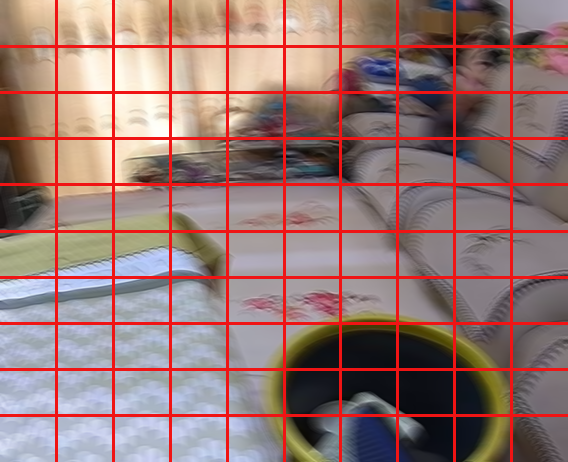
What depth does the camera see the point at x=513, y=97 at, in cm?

Approximately 181 centimetres

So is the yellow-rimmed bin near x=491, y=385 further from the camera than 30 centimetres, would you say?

Yes

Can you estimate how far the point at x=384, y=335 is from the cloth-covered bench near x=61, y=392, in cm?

Approximately 34 centimetres

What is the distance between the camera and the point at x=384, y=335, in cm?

Approximately 49 centimetres

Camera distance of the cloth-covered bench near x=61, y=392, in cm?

Approximately 31 centimetres

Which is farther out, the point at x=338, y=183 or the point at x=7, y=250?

The point at x=338, y=183

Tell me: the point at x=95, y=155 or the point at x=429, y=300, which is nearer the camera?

The point at x=429, y=300

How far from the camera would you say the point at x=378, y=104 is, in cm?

Approximately 235 centimetres

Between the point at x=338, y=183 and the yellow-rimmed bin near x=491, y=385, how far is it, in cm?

Approximately 225 centimetres

